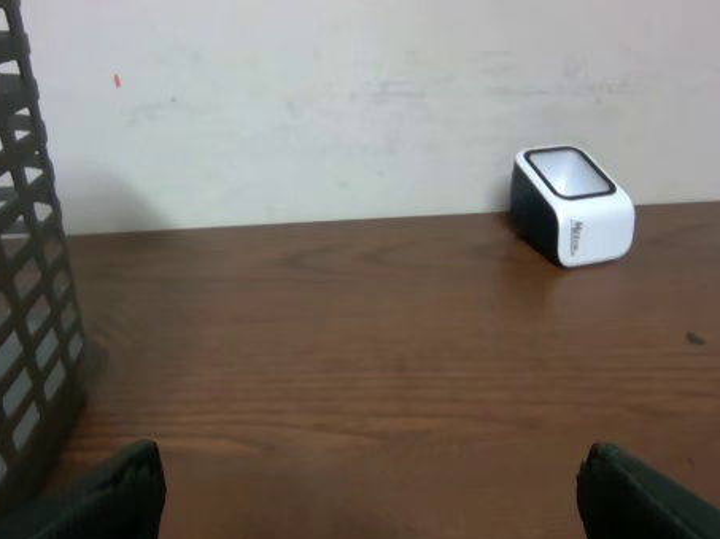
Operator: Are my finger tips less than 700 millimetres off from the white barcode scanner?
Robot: Yes.
